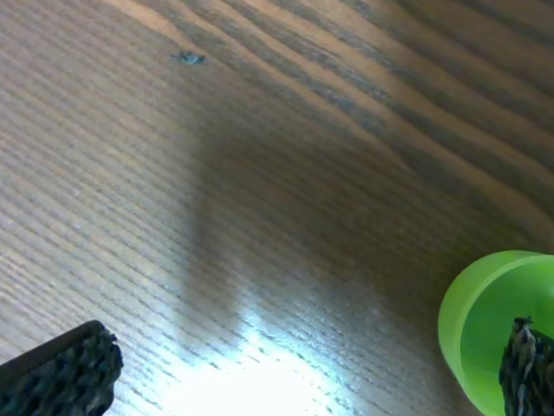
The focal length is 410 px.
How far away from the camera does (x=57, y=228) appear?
141 mm

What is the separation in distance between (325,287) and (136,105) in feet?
0.275

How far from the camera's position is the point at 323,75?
128mm

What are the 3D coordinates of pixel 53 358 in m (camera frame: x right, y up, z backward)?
(-0.042, -0.028, -0.081)

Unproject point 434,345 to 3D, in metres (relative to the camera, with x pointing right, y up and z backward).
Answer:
(0.049, -0.042, -0.123)

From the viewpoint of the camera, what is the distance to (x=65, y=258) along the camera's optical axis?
0.141 metres

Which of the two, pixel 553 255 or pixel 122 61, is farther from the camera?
pixel 122 61

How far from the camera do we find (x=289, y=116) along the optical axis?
0.129m

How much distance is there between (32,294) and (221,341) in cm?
6.5

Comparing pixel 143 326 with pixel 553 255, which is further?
pixel 143 326

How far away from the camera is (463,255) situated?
0.399ft

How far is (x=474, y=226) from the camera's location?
12.1cm

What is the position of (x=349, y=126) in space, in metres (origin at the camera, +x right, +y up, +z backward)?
(0.023, 0.025, -0.127)

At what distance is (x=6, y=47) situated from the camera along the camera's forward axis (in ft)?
0.470

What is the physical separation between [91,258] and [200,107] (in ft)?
0.198

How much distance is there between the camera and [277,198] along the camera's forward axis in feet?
0.427

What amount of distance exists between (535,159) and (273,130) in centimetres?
8.1

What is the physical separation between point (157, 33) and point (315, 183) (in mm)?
70

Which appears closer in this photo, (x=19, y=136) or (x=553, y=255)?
(x=553, y=255)

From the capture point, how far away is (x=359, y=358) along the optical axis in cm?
12.7

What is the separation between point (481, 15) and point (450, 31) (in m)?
0.010
